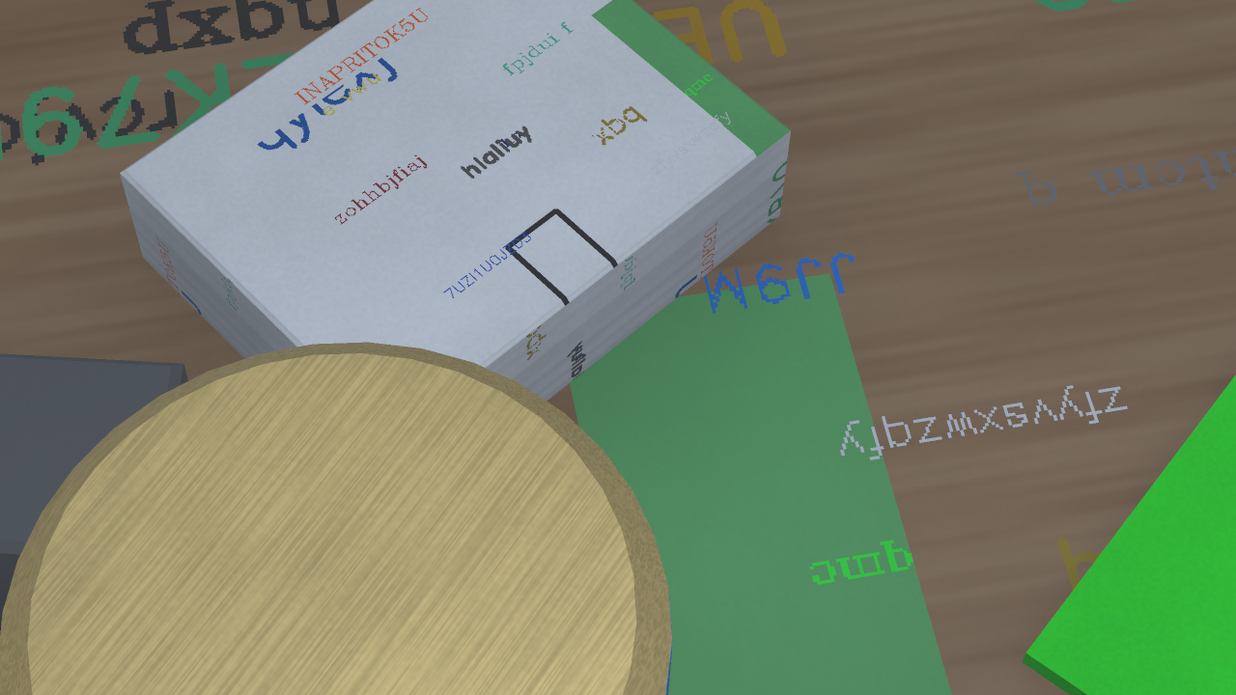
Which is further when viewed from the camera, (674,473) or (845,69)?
(845,69)

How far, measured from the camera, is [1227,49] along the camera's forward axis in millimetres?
441

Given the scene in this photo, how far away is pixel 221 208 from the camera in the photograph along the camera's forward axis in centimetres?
38.5

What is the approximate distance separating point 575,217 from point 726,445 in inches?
1.82

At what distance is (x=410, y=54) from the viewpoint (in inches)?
15.85

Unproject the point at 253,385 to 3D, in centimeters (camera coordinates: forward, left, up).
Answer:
(27.1, 4.2, -0.4)

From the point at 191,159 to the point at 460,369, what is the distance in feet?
0.434

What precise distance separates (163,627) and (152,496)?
0.64 inches

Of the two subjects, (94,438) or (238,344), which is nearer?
(94,438)

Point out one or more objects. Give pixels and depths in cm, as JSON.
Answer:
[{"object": "box", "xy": [463, 185], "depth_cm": 38.8}]

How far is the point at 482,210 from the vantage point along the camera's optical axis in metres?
0.386

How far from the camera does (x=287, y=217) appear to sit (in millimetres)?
384

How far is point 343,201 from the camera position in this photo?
386mm

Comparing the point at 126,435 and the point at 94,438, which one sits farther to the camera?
the point at 94,438

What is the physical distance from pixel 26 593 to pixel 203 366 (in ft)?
0.475

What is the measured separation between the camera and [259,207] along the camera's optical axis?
38.5 centimetres

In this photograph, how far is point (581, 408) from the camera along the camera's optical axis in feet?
1.303

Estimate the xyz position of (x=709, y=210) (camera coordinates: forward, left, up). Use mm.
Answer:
(394, -15, 23)
